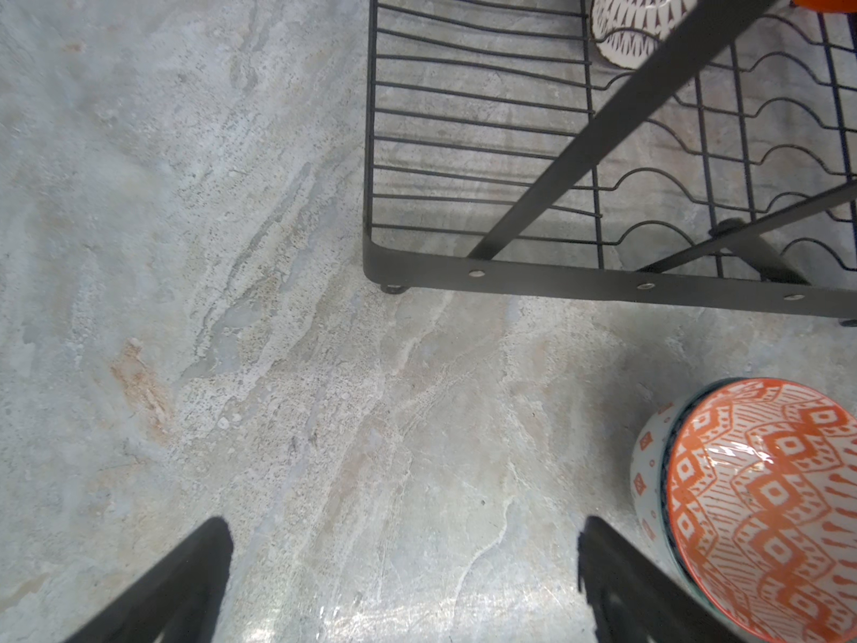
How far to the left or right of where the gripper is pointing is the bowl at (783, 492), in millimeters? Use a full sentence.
The lateral move that lines the hand up with the bowl at (783, 492) is 223 millimeters to the right.
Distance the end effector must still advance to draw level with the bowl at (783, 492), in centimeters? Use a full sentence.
Looking down the gripper's axis, the fingertips are behind the bowl at (783, 492) by 9 centimeters.
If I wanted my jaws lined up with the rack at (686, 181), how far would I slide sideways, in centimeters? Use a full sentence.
The left/right gap between the gripper fingers and the rack at (686, 181) measures 22 centimeters to the right.
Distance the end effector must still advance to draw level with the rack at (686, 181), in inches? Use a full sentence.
Projected onto the approach axis, the distance from the fingertips to the rack at (686, 181) comes to 9 inches.
